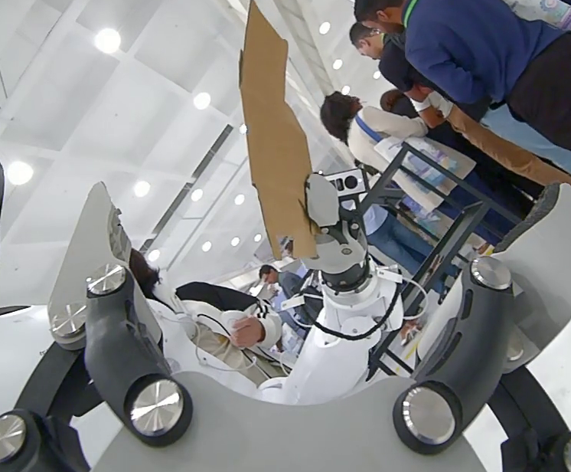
From where this photo was taken, how far away is point <105, 262>? 0.101 metres
Could you estimate how far point <245, 424> is from the camera? 0.066 metres
Find how much deeper point <46, 329> is than point <528, 231> in this image. 0.350 metres
Between point <7, 402> and point <8, 19>, what's closest to the camera? point <7, 402>
Quick one: depth of point <450, 418>? 0.061 metres
